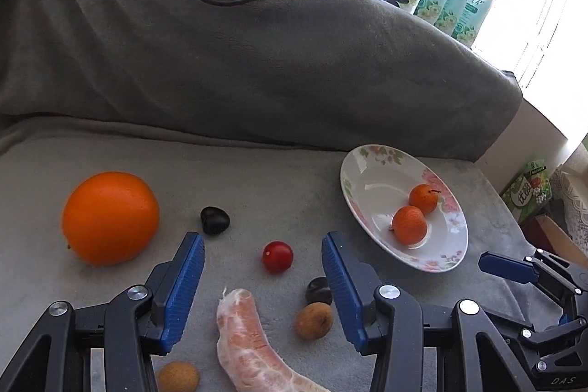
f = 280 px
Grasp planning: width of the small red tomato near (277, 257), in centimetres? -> 2.4
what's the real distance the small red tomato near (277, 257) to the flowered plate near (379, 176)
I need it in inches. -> 7.2
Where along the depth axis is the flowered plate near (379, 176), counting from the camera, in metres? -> 0.323
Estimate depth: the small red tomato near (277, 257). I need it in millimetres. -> 207
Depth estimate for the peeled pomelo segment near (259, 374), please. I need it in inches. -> 5.2
